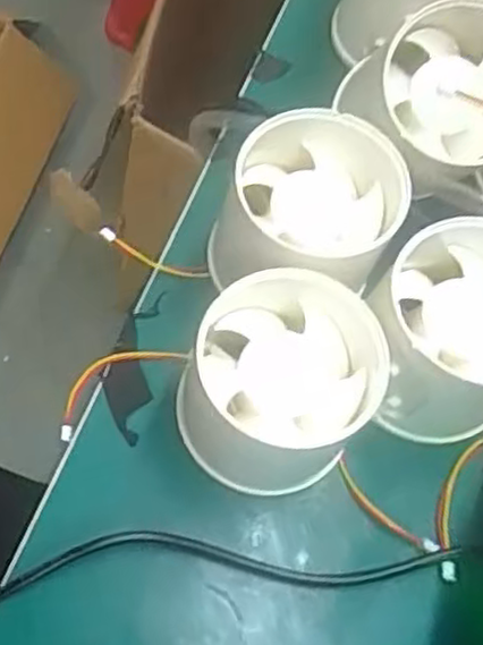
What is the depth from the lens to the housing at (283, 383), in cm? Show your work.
Edges: (281, 268), (281, 496)
True span across the view ~ 6.8 cm
Span in pixels = 496 - 268 = 228 px
Focal length ~ 810 px
Depth = focal length * true span / span in pixels = 810 * 6.8 / 228 = 24.2 cm
